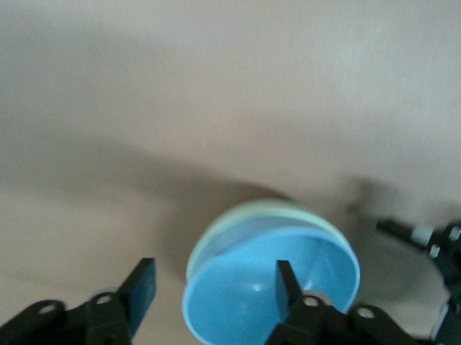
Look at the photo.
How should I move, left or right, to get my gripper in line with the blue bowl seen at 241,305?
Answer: right
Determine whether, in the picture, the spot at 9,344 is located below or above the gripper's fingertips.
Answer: below
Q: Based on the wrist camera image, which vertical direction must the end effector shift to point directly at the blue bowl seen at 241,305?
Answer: down
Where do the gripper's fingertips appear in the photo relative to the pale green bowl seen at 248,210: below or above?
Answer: below
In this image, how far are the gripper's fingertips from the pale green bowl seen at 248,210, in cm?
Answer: 7.4 centimeters
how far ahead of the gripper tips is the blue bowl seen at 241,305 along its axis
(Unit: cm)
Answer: 8.3 centimeters
